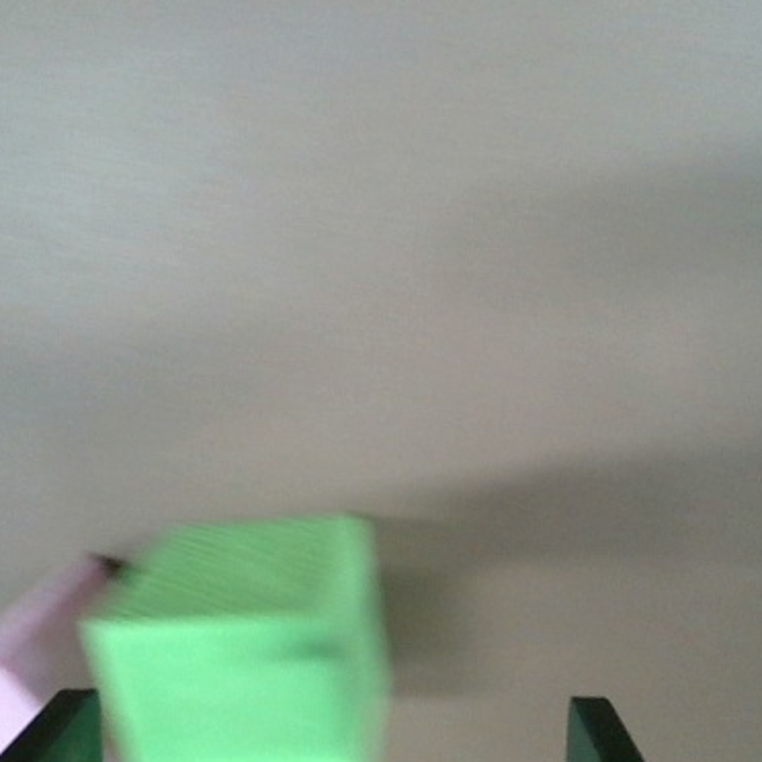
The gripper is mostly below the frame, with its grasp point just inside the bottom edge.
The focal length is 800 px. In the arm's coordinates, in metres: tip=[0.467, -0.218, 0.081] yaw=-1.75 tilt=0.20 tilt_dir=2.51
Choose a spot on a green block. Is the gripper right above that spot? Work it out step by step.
Green block: at (246, 697)
Where the gripper would land: (353, 663)
Offset right in the image ~ -0.026 m
Offset up in the image ~ -0.009 m
Image right, in the arm's axes = (cos(yaw), sin(yaw)) = (cos(-1.75), sin(-1.75)) = (-0.178, -0.984)
Image up, in the arm's axes = (-sin(yaw), cos(yaw)) = (0.984, -0.178)
Move = offset right * image right + offset up * image up = -0.026 * (-0.178, -0.984) + (-0.009) * (0.984, -0.178) = (-0.004, 0.027) m
Target = tip + move = (0.467, -0.218) + (-0.004, 0.027) = (0.463, -0.191) m
Distance to move = sqrt((-0.004)**2 + 0.027**2) = 0.027 m
Lined up (within 0.02 m)? 0.027 >= 0.02, so no
